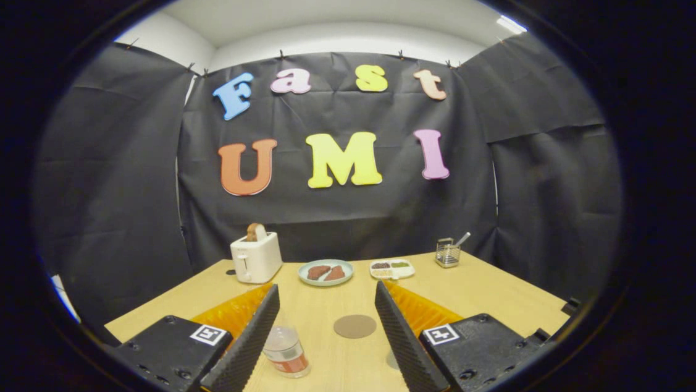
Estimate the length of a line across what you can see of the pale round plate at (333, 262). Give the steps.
True span ≈ 19.6 cm
Edges: (297, 272), (353, 272)
Span in the image = 353 − 297 = 56 px
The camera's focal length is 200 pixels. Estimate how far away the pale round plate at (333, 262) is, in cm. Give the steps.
Depth = focal length × true span ÷ span in the image = 200 × 19.6 ÷ 56 = 70.0 cm
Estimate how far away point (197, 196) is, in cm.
89.0
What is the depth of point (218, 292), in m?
0.535
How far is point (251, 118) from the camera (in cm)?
93.2
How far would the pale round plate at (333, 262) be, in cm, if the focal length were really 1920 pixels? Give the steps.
Depth = focal length × true span ÷ span in the image = 1920 × 19.6 ÷ 56 = 672.0 cm
